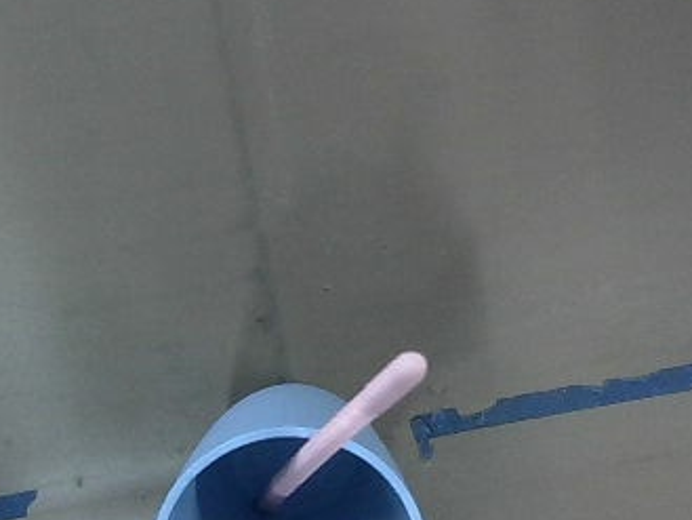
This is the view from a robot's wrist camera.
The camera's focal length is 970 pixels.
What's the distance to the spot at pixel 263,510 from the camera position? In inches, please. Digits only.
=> 14.6
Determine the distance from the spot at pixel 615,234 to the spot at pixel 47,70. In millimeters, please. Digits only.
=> 222
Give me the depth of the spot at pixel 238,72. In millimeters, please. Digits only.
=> 359
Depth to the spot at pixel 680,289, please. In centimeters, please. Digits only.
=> 37.6
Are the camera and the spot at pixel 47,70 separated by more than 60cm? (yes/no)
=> No
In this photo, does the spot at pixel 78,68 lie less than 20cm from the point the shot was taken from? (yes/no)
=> No
